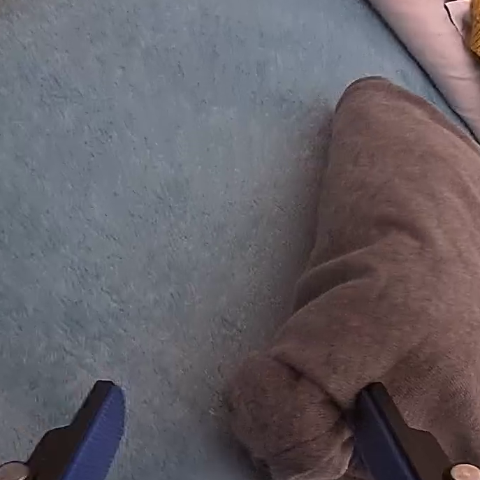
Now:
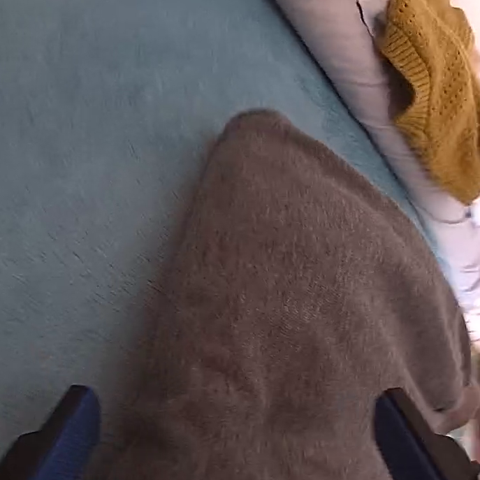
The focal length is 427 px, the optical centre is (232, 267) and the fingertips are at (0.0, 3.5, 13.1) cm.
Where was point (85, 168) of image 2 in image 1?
[226, 118]
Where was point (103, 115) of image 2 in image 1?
[238, 78]
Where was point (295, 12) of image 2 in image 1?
[390, 14]
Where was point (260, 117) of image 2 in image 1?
[376, 80]
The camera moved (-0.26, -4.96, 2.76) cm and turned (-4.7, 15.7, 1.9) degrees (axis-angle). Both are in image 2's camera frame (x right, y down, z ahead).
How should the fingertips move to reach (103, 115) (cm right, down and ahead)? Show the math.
Same point in image 1: (238, 78)
Lens distortion: too large to triangulate
Depth: about 15.4 cm
Right of the camera: about -5.0 cm
Down from the camera: about -5.9 cm
From the fingertips = (right, down, depth) - fingertips = (-5.0, -5.9, 15.4) - (0.0, 3.5, 13.1) = (-5.0, -9.4, 2.3) cm
Between the fingers? no
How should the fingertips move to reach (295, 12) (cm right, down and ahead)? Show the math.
Same point in image 1: (390, 14)
Lens distortion: too large to triangulate
Depth: about 26.5 cm
Right of the camera: about 4.5 cm
Down from the camera: about -18.3 cm
From the fingertips = (right, down, depth) - fingertips = (4.5, -18.3, 26.5) - (0.0, 3.5, 13.1) = (4.5, -21.8, 13.4) cm
Between the fingers? no
